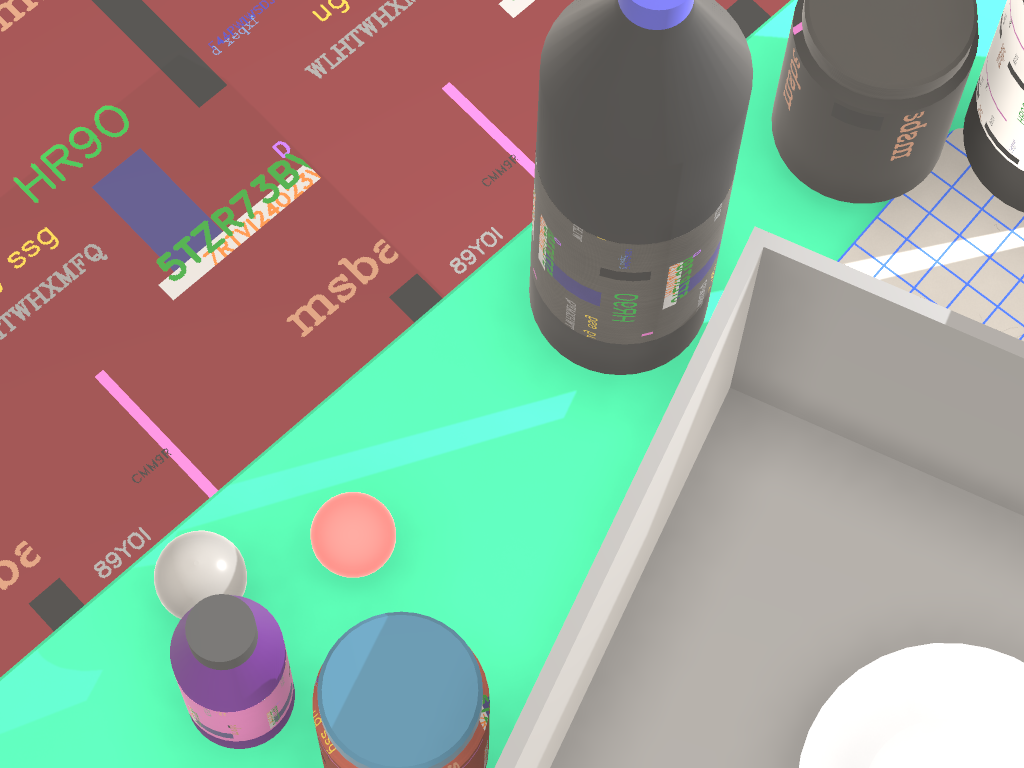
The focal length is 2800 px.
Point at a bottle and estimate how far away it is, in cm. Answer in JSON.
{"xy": [233, 671], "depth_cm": 120.1}
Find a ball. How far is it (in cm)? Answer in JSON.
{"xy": [353, 534], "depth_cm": 128.4}
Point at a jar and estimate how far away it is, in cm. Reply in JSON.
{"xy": [402, 697], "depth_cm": 118.8}
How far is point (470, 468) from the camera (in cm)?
133.8
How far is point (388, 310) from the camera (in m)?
2.25
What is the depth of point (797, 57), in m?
1.30
